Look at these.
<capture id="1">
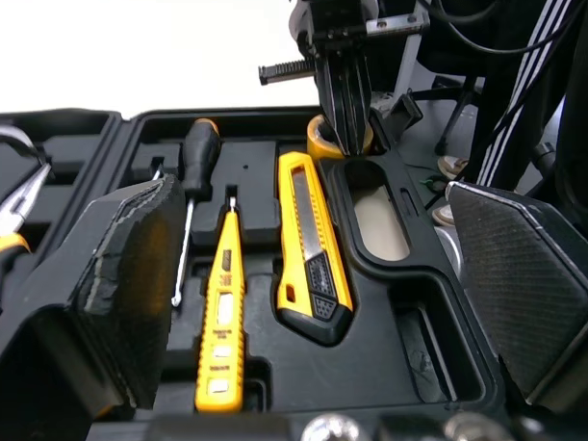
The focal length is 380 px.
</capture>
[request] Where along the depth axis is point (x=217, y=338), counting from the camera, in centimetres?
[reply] 17.0cm
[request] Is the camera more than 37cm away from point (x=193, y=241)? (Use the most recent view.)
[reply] no
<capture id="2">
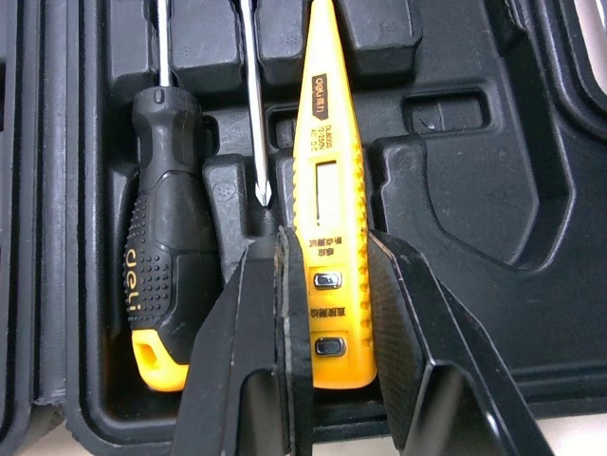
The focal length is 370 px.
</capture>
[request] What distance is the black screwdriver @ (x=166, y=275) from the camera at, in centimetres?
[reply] 9.5cm
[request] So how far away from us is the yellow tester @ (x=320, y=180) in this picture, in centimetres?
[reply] 9.5cm
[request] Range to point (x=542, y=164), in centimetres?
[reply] 11.3cm
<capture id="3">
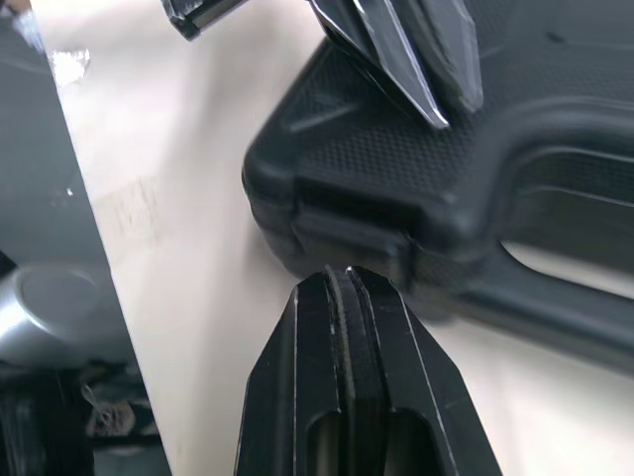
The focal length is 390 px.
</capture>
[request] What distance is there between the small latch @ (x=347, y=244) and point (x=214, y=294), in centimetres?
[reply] 6.9cm
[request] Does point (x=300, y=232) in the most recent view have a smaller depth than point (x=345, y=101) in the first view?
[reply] yes
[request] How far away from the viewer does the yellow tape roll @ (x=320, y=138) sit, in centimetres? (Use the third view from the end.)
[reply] 26.7cm
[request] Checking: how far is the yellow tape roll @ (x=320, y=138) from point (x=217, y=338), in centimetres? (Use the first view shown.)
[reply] 15.7cm
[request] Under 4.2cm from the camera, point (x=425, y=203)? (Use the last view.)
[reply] no
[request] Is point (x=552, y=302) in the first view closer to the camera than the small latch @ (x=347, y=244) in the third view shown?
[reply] yes
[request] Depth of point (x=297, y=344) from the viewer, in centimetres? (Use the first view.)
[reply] 17.6cm
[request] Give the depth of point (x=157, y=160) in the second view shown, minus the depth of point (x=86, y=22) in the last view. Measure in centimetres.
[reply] -18.0cm
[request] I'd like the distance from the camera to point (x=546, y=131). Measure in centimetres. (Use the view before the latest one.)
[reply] 11.1cm
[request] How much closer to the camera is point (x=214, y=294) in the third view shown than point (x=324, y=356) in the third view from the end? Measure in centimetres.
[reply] 2.4cm
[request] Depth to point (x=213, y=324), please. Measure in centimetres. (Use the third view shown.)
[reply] 14.1cm
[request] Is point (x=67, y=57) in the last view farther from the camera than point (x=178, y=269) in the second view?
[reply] yes
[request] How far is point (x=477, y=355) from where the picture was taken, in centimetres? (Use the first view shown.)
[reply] 16.3cm
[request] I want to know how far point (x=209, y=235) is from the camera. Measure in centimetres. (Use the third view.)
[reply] 16.3cm
